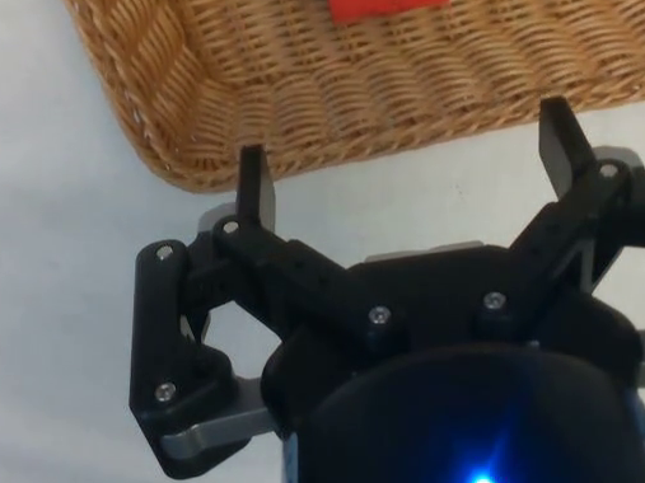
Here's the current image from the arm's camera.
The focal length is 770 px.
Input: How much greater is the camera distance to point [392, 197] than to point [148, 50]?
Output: 0.098 meters
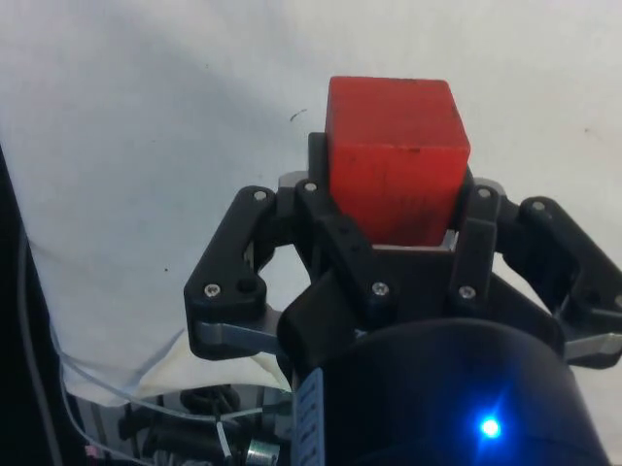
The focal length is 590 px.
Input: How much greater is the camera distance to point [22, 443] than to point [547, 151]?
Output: 0.369 meters
